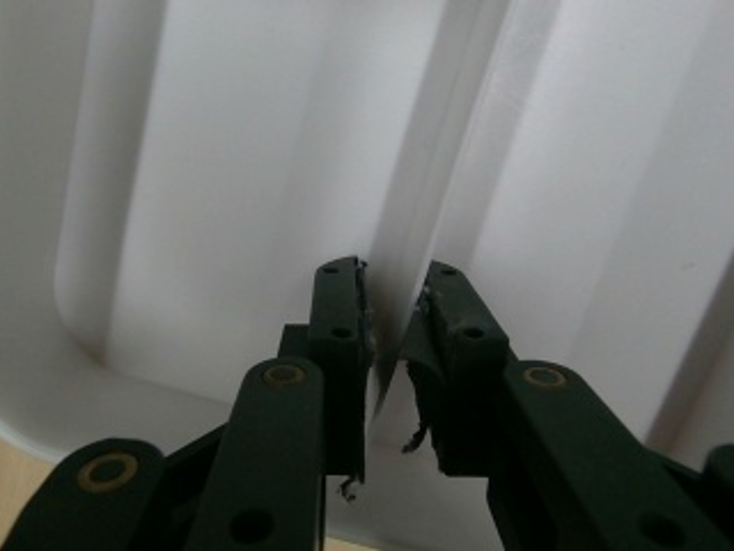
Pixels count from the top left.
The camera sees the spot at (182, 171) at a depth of 18 centimetres.
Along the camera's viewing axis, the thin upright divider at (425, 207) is 17 centimetres out.
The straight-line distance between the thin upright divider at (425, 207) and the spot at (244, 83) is 8 centimetres.
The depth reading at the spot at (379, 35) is 17 centimetres.
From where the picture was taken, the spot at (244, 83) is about 17 centimetres away.
